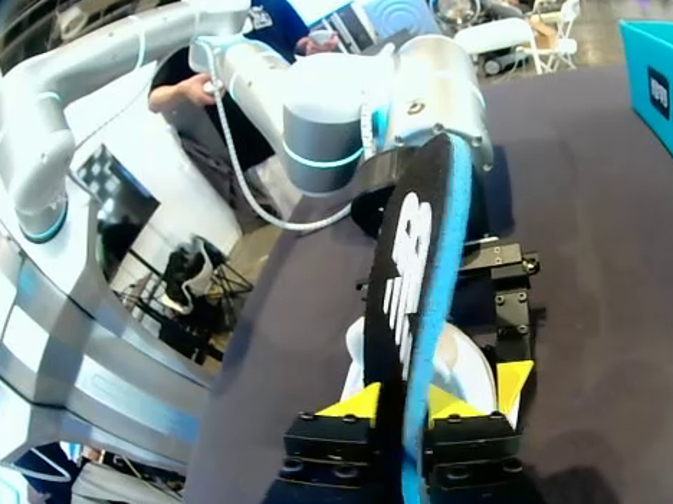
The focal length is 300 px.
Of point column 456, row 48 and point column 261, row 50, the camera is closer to point column 456, row 48.
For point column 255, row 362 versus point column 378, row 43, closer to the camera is point column 255, row 362.
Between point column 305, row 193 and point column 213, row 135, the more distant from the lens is point column 213, row 135.
